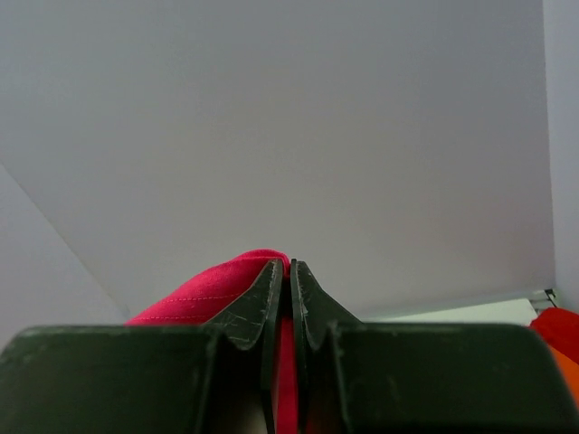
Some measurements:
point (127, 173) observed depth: 86.4 centimeters
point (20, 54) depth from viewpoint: 75.1 centimeters
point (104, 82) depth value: 75.4 centimeters
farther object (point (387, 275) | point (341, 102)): point (387, 275)
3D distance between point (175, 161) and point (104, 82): 21.7 centimeters
